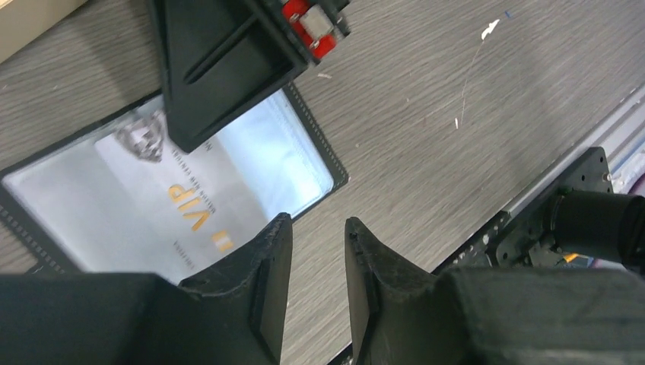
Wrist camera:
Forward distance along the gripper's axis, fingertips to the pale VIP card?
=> Close to 24 millimetres.
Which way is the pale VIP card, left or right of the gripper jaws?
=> For the pale VIP card, it's left.
